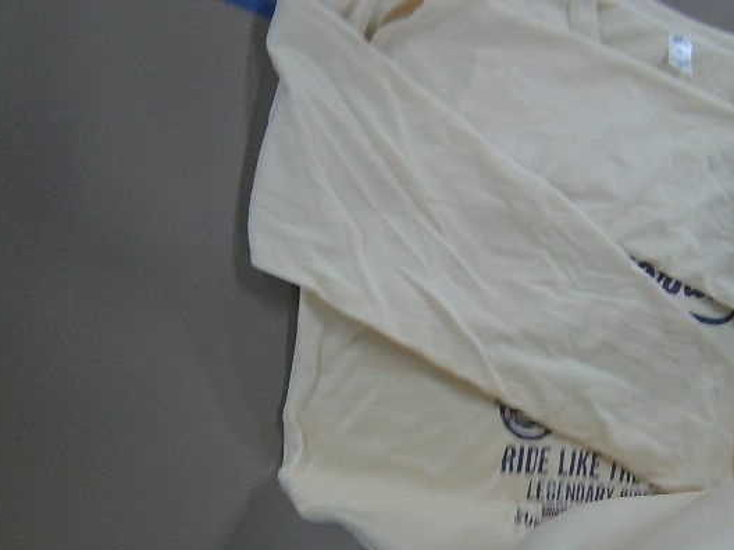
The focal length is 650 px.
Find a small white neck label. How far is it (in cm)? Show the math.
Position in the image: (680, 45)
Endpoints: (680, 34), (680, 70)
Size in the image = 70 - 34 = 36 px
Actual size ≈ 2.5 cm
Distance from the camera = focal length × actual size / size in the image = 650 × 2.5 / 36 = 45.1 cm
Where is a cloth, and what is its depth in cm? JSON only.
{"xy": [458, 214], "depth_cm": 37.8}
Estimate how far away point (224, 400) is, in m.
0.33
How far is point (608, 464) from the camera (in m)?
0.42
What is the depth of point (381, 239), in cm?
36.0
